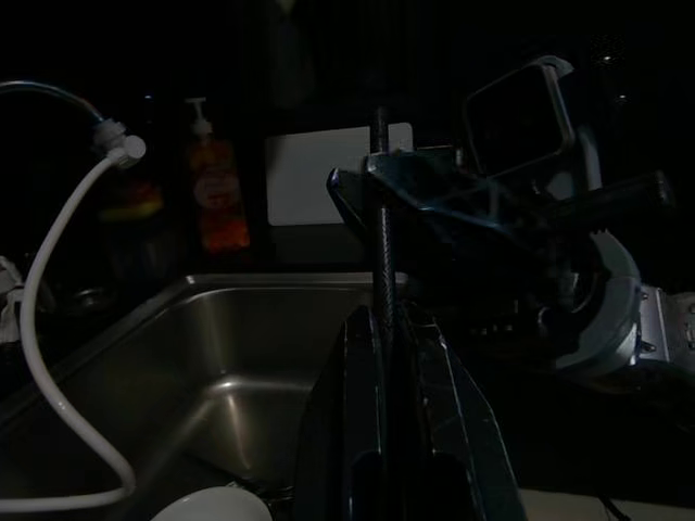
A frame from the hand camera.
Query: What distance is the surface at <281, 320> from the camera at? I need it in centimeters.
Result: 68.6 cm
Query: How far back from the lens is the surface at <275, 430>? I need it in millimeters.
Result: 630 mm
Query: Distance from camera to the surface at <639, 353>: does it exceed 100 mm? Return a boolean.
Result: true
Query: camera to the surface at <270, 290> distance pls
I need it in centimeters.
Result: 68.9 cm
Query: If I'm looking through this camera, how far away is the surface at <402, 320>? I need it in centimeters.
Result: 9.6 cm
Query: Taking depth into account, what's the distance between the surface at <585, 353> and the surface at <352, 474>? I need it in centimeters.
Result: 11.5 cm
